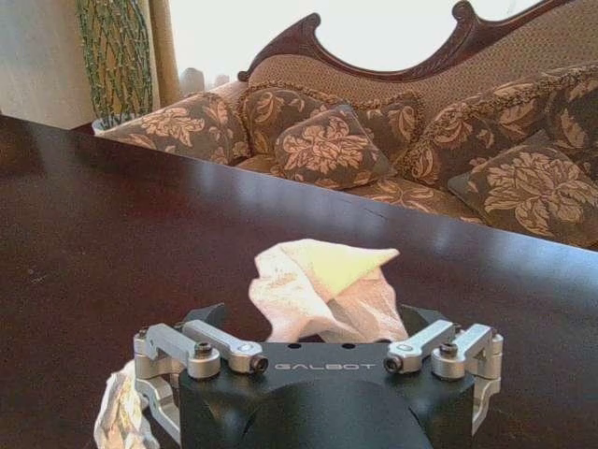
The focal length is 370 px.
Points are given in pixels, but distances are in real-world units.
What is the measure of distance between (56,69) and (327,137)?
6.672ft

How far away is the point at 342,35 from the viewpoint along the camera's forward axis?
4.937 feet

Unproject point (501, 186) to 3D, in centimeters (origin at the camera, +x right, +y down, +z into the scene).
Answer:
(60.1, -11.6, 106.5)

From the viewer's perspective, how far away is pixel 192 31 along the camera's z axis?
2304mm

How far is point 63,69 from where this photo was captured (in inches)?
91.29

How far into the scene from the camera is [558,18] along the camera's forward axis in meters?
1.189

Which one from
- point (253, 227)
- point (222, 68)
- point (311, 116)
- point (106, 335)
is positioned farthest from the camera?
point (222, 68)

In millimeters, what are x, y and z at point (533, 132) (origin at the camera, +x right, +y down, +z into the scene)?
(744, -294, 1136)

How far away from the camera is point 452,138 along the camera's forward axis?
1.214m

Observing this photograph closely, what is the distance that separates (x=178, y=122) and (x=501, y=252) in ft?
3.809

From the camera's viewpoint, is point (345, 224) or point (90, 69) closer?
point (345, 224)

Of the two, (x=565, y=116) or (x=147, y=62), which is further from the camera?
(x=147, y=62)

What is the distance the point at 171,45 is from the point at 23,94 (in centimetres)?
91.6

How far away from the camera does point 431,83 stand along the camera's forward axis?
1.413 metres

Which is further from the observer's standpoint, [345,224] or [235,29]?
[235,29]

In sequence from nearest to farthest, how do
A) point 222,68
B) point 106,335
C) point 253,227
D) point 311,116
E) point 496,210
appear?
point 106,335 < point 253,227 < point 496,210 < point 311,116 < point 222,68

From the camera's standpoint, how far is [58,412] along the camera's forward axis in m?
0.189

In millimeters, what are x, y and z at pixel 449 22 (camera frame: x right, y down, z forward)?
(569, -753, 1343)

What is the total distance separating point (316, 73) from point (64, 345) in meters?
1.505

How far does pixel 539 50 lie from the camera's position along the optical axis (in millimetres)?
1222

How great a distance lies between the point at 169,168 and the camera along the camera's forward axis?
442mm

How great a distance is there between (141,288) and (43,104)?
260.7 cm

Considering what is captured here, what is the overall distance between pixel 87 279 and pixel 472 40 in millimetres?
1501
